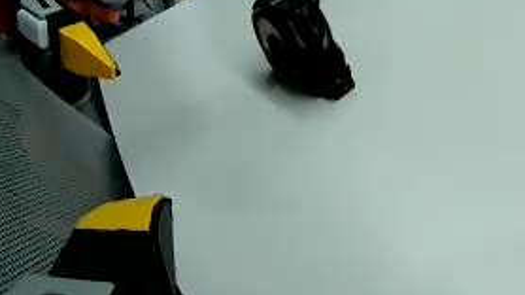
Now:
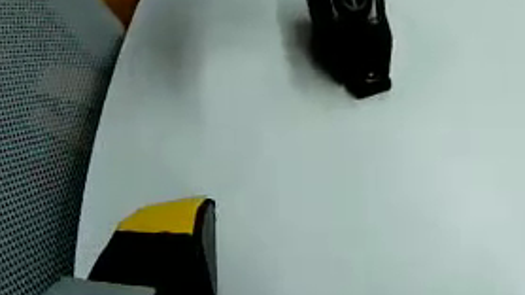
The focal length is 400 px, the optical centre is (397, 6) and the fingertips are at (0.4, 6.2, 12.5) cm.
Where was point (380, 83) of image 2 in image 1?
[347, 83]
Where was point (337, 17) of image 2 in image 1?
[305, 47]
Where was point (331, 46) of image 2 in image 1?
[304, 71]
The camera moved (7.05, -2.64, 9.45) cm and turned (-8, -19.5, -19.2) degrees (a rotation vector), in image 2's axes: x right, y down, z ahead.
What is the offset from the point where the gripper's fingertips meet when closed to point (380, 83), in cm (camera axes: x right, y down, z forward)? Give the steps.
In image 1: (347, 83)
Lens distortion: small
With the camera's turn undone = (347, 83) rotated by (8, 19.5, 19.2) degrees = (469, 29)
Disparity in x = 469 − 380 = 89 px
Pixels from centre = 469 − 397 = 72 px
Depth = (focal length × move right − pixels from centre × move ahead) / disparity = (400 × 7.05 − 72 × 9.45) / 89 = (2820 − 680.4) / 89 = 2139.6 / 89 = 24.0 cm
Right of the camera = (x − centre x) × depth / focal length = (380 − 397) × 24.0 / 400 = -1.0 cm
Down from the camera = (y − centre y) × depth / focal length = (83 − 6) × 24.0 / 400 = 4.6 cm
From the fingertips = (right, down, depth) − fingertips = (-1.0, 4.6, 24.0) − (0.4, 6.2, 12.5) = (-1.4, -1.6, 11.5) cm
Would closing now pinch that exact spot? no
